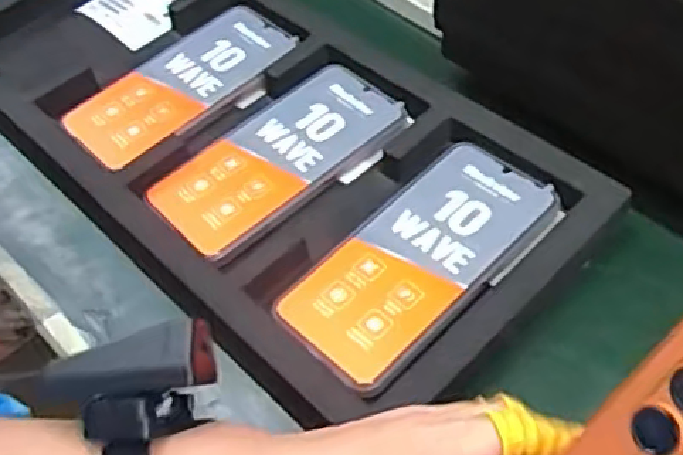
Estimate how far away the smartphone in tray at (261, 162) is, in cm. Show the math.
Endpoints: (175, 230), (379, 89)
Real span: about 16.4 cm
Span in pixels = sqrt((379 - 175)^2 + (230 - 89)^2) = 248 px
Focal length: about 790 px
Distance from the camera = focal length * real span / span in pixels = 790 * 16.4 / 248 = 52.2 cm
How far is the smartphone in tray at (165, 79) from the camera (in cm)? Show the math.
Endpoints: (84, 147), (275, 25)
Real span: about 16.6 cm
Span in pixels = sqrt((275 - 84)^2 + (147 - 25)^2) = 227 px
Distance from the camera = focal length * real span / span in pixels = 790 * 16.6 / 227 = 57.8 cm
